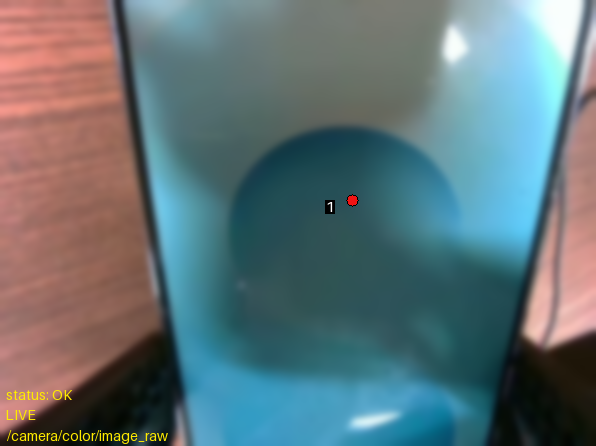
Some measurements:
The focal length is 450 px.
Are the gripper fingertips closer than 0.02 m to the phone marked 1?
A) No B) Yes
A
